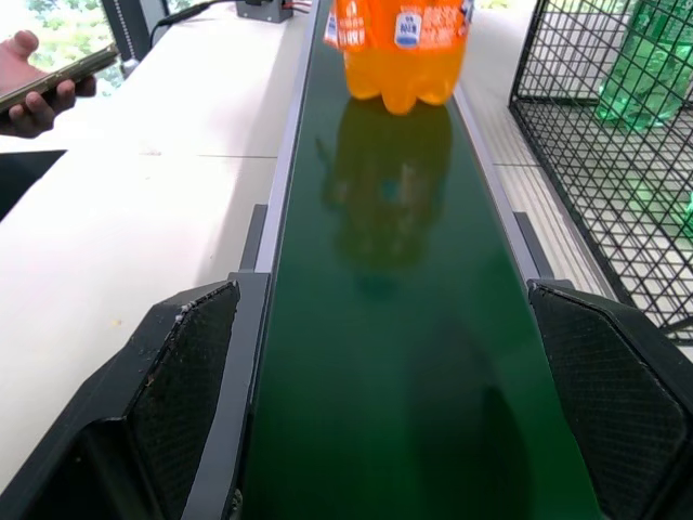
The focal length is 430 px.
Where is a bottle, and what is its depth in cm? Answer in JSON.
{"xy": [401, 50], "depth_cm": 20.7}
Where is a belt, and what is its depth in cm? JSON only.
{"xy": [401, 326], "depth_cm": 12.8}
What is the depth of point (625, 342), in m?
0.067
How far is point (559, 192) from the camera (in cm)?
28.6
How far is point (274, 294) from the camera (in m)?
0.137
